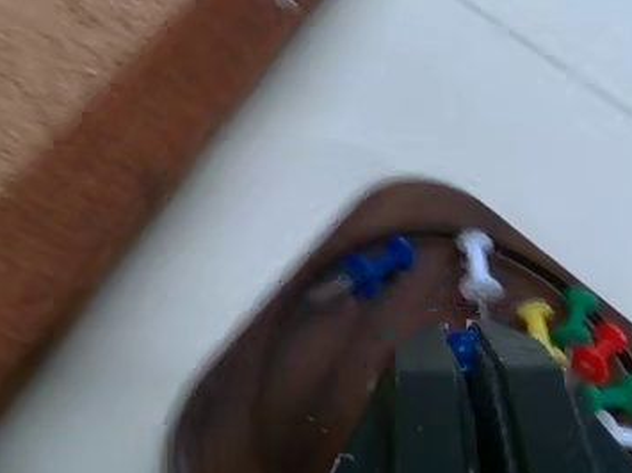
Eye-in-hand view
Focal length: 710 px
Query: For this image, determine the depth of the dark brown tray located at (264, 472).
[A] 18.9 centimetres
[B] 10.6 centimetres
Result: B
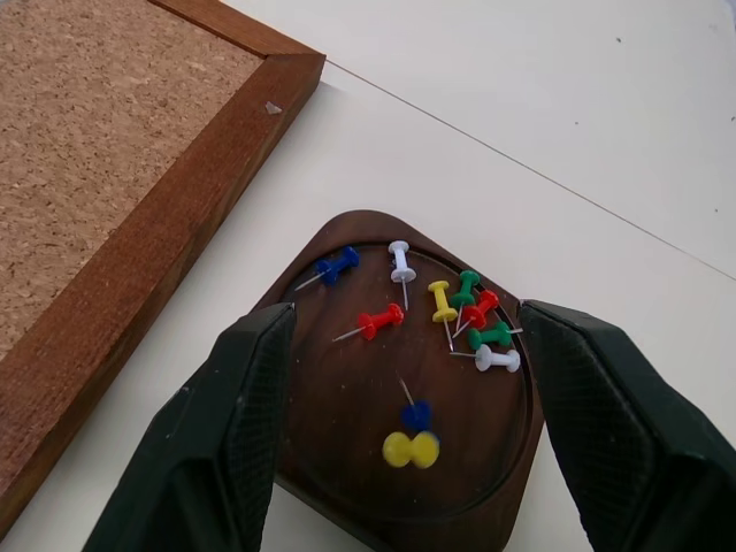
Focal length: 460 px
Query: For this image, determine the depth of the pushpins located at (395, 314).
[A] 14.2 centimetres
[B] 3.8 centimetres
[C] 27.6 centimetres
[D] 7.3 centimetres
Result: A
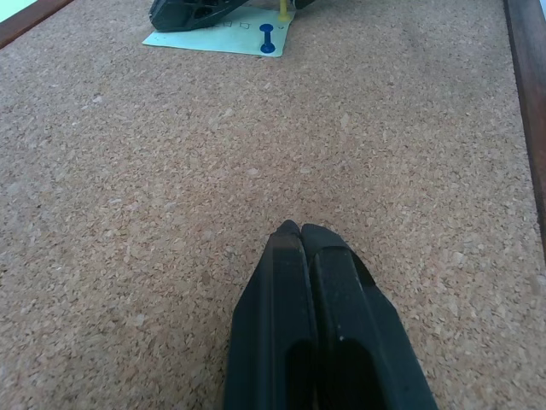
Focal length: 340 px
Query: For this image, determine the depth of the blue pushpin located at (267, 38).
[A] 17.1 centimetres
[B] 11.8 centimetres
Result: A
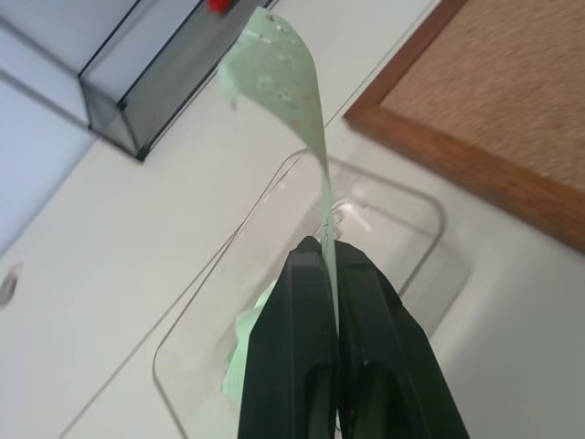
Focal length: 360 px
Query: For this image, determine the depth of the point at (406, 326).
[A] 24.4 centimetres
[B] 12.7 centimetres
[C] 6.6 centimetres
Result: C
